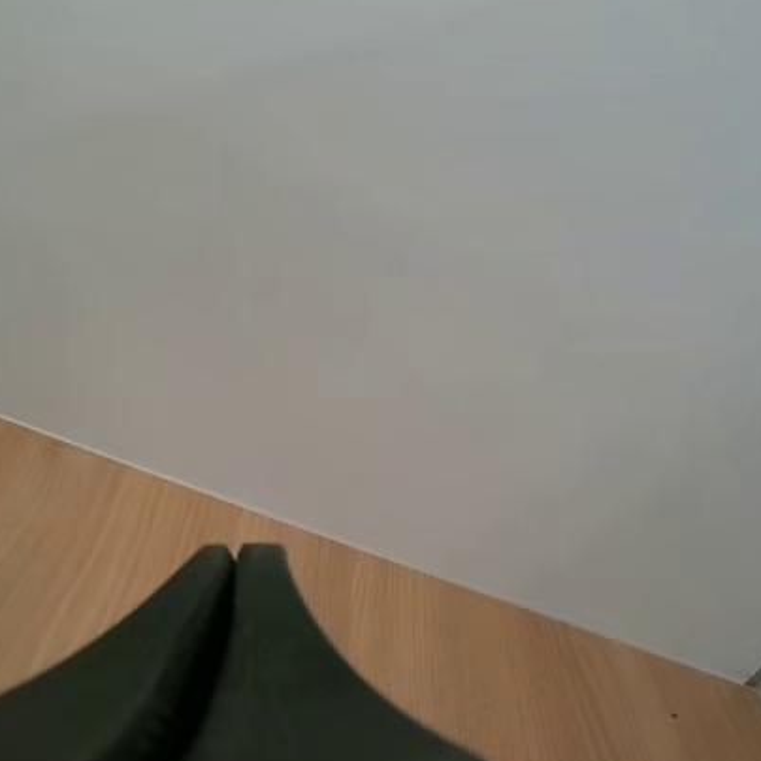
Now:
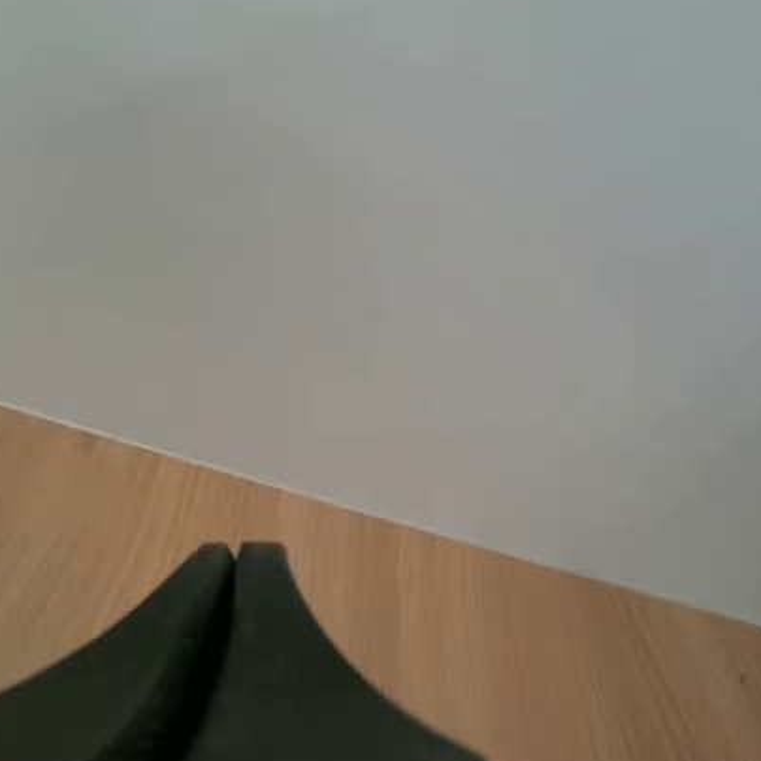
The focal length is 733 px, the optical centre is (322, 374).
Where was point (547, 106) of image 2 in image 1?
[518, 159]
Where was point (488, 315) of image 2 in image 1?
[452, 351]
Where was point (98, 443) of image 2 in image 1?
[65, 450]
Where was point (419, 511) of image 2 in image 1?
[374, 537]
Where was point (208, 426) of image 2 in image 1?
[174, 440]
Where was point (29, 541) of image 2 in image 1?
out of view
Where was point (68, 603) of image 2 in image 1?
[25, 604]
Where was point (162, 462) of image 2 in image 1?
[127, 473]
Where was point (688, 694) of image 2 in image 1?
[622, 728]
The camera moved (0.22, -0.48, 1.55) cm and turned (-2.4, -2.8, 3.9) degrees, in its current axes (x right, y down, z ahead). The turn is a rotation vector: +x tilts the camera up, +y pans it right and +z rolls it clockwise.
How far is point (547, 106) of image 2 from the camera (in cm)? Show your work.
Match in image 1: (518, 159)
Lens distortion: small
With the camera's turn undone = (518, 159) rotated by (2.4, 2.8, -3.9) degrees = (543, 107)
Disparity in x = 543 - 547 = -4 px, too small to triangulate
Depth ~ 36.1 cm
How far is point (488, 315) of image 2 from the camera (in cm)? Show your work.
Match in image 1: (452, 351)
Lens distortion: small
With the camera's turn undone = (452, 351) rotated by (2.4, 2.8, -3.9) degrees = (487, 310)
Disparity in y = 310 - 315 = -5 px, too small to triangulate
Depth ~ 42.1 cm
